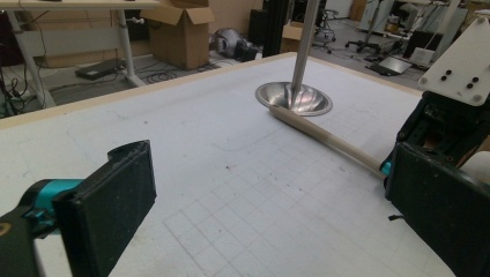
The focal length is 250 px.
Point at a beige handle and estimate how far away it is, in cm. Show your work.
Location: (281, 112)
Edges: (270, 106), (378, 167)
Apparent size = sqrt((378 - 270)^2 + (167 - 106)^2) = 124 px
Physical size: about 18.9 cm
Depth = focal length * physical size / apparent size = 250 * 18.9 / 124 = 38.1 cm
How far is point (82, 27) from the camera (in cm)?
177.5
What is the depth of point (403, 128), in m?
0.289
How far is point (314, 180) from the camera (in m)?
0.297
